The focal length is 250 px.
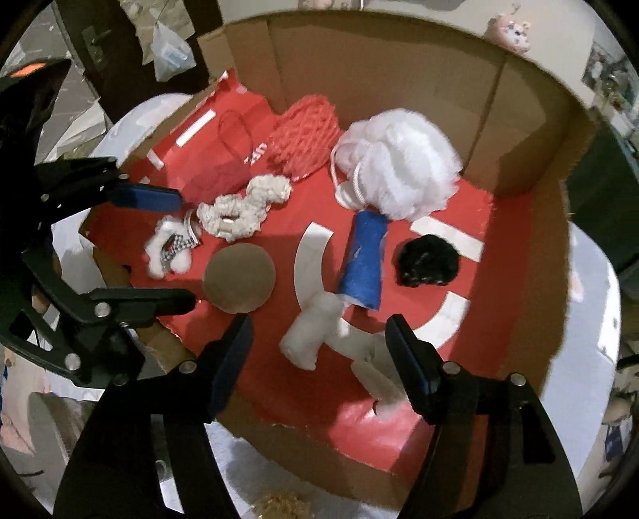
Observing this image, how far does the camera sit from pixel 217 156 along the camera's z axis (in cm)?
23.8

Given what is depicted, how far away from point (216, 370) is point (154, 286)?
150mm

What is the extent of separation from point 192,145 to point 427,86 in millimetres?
240

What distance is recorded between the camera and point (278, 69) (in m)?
0.207

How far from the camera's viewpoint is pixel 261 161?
0.237 metres

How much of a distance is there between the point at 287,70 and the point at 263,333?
0.252 metres

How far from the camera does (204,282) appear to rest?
16.9 centimetres

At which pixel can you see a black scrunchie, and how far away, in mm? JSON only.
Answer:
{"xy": [427, 260], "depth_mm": 146}

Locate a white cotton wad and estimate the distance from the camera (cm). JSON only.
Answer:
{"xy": [310, 333], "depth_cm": 13.3}

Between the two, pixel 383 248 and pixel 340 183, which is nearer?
pixel 383 248

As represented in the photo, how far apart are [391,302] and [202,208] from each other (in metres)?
0.158

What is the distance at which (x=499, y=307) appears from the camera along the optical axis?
0.137 metres

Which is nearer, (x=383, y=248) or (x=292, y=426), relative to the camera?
(x=292, y=426)

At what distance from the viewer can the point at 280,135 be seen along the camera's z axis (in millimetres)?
183

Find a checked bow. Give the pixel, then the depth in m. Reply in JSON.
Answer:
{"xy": [170, 248], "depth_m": 0.186}

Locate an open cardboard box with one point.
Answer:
(531, 132)

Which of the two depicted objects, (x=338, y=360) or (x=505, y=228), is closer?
(x=338, y=360)

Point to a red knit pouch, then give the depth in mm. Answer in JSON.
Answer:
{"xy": [306, 134], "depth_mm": 185}

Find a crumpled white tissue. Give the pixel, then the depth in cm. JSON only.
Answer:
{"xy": [376, 367], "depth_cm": 13.2}

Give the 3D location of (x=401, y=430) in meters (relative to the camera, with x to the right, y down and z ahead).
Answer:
(0.054, 0.114, 0.123)

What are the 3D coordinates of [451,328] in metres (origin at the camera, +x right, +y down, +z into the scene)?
(0.094, 0.052, 0.150)

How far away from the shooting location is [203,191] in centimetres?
19.0

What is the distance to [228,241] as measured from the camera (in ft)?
0.615
